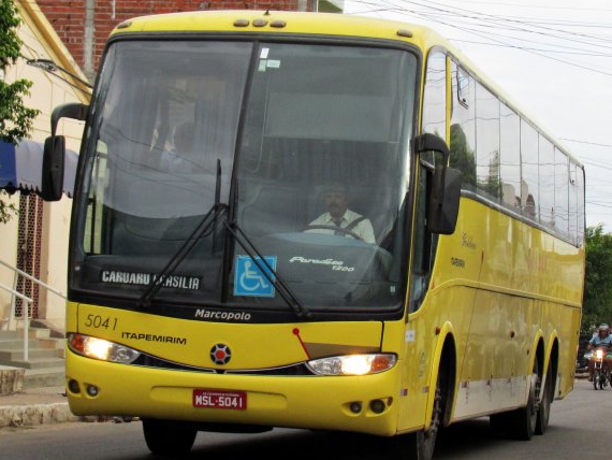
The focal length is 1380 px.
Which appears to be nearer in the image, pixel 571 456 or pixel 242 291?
pixel 242 291

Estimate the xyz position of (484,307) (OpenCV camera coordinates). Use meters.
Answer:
(1.69, 0.74, 13.12)

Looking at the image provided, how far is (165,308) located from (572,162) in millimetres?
11366

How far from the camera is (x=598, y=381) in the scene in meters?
35.6

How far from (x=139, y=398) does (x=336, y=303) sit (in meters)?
1.56

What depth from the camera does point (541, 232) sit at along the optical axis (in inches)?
649

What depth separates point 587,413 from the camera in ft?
75.9

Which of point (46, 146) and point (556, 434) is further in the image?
point (556, 434)

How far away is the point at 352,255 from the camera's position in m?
9.82

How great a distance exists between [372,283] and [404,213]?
0.59m

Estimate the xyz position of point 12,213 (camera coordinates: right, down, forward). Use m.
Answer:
(-5.05, -0.29, 23.76)

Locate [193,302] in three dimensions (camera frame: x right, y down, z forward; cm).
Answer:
(-80, 52, 984)

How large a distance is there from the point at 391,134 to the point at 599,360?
26209mm

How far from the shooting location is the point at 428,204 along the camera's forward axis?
10422mm

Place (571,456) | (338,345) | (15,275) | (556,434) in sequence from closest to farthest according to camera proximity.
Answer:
1. (338,345)
2. (571,456)
3. (556,434)
4. (15,275)

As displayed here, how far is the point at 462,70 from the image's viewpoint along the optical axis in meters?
12.2

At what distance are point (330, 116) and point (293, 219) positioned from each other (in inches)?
33.0

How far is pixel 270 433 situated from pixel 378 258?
19.0ft

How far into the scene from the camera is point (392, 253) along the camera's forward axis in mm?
9910

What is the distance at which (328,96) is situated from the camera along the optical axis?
1019 centimetres

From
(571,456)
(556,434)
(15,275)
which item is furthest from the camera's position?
(15,275)

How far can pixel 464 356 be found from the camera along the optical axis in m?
12.3

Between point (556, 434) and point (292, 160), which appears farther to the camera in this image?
point (556, 434)
